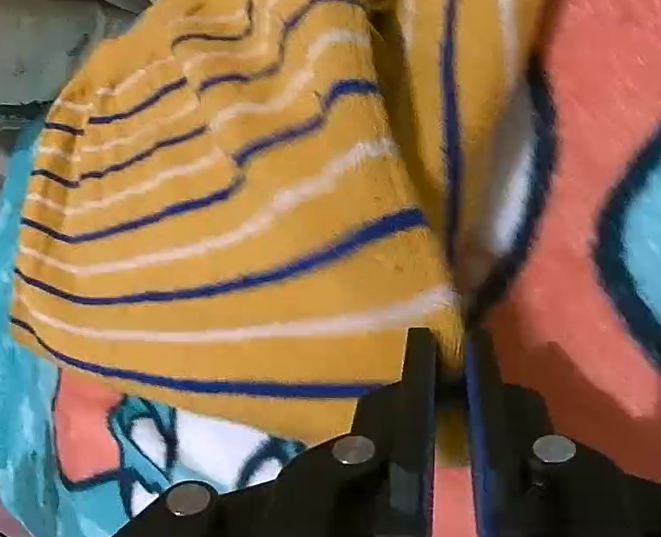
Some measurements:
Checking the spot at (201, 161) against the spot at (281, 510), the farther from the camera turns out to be the spot at (201, 161).
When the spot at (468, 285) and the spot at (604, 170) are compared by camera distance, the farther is the spot at (468, 285).
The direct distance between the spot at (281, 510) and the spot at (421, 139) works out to 5 inches.
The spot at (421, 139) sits 6 inches from the camera.
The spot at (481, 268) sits 6 inches from the camera.
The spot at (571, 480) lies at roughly 3 inches from the camera.
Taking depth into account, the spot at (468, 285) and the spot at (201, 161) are 5 inches apart.
